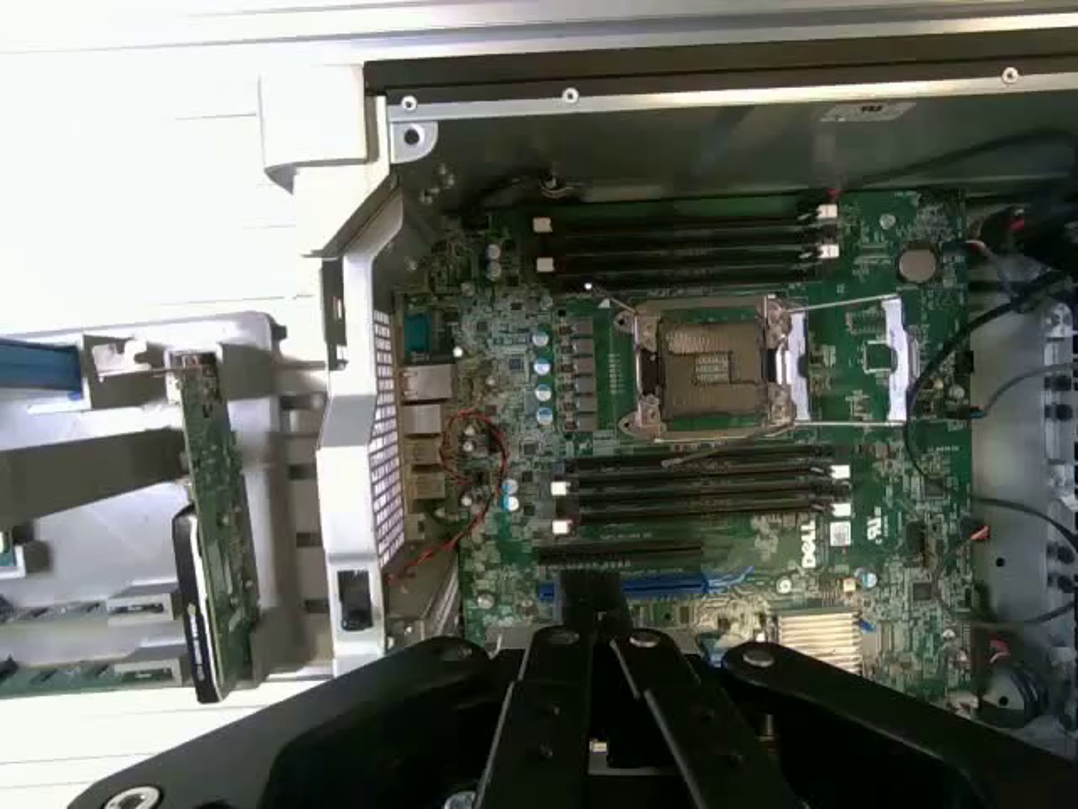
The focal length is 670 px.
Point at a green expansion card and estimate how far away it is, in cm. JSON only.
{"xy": [211, 531], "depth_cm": 30.8}
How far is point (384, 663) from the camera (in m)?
0.102
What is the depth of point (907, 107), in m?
0.226
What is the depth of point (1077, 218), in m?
0.320
